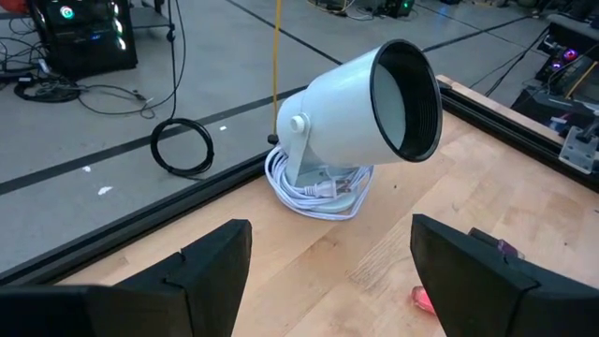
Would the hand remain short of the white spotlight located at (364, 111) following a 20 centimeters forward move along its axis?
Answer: no
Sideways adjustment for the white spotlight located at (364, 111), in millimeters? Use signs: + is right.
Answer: +39
